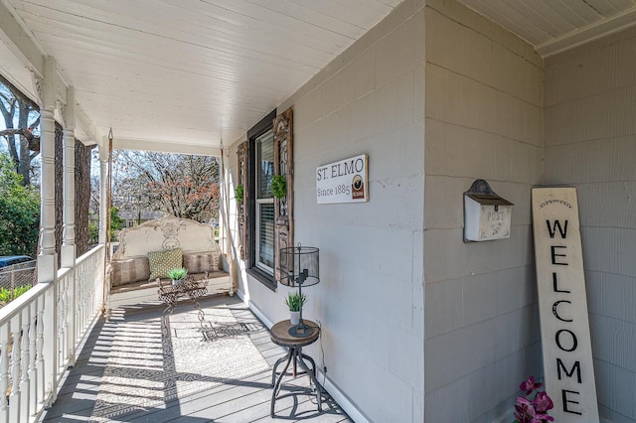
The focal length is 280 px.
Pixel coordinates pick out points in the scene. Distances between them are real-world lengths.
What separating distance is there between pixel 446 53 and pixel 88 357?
12.6 feet

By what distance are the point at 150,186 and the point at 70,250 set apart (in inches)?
239

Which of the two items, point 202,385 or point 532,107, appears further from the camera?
point 202,385

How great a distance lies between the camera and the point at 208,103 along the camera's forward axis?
2.94 metres

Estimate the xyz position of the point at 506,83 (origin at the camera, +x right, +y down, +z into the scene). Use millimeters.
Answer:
(1130, -766, 1694)

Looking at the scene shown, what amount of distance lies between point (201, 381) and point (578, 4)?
11.3 ft

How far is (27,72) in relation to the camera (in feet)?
7.02

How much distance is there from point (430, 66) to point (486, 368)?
1670 mm

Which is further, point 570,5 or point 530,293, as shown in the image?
point 530,293

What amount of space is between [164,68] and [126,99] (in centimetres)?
100

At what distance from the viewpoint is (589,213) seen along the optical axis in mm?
1727

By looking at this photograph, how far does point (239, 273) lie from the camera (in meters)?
4.45

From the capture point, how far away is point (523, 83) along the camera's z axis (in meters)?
1.78

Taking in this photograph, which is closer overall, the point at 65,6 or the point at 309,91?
the point at 65,6

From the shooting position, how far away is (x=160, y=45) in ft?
6.07

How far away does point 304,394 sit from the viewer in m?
2.14

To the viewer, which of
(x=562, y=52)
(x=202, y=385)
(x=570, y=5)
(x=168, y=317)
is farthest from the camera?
(x=168, y=317)

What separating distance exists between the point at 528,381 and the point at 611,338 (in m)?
0.57

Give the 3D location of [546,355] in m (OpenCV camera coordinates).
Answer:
(1.41, 0.89, 1.75)

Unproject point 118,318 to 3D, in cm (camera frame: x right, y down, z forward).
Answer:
(-262, 140, 371)

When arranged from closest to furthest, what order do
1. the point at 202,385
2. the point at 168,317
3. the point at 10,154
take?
the point at 202,385 → the point at 168,317 → the point at 10,154

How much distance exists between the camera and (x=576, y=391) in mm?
1659

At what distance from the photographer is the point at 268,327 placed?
3299 millimetres
